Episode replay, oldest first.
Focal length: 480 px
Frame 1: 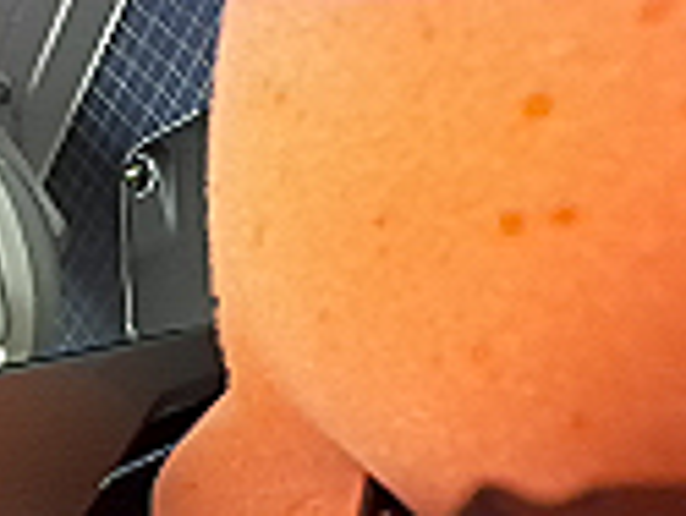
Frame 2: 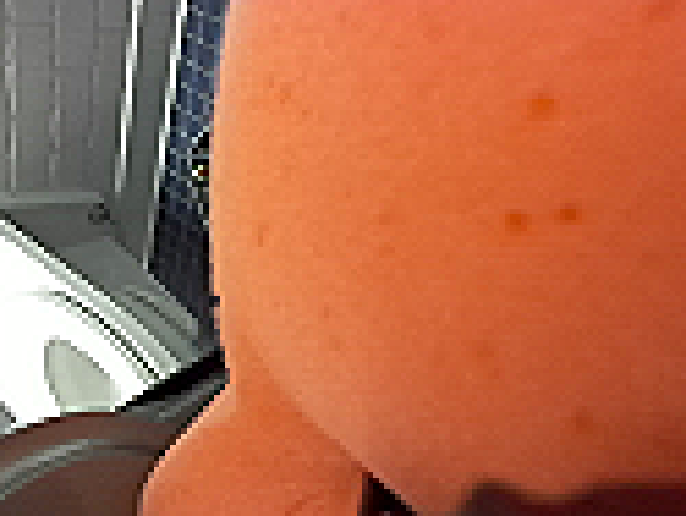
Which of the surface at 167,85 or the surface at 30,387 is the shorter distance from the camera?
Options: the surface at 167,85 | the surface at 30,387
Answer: the surface at 30,387
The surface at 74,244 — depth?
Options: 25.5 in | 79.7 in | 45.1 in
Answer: 45.1 in
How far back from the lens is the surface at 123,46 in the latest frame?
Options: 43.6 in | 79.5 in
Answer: 43.6 in
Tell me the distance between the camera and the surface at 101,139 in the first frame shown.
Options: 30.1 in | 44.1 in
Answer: 44.1 in
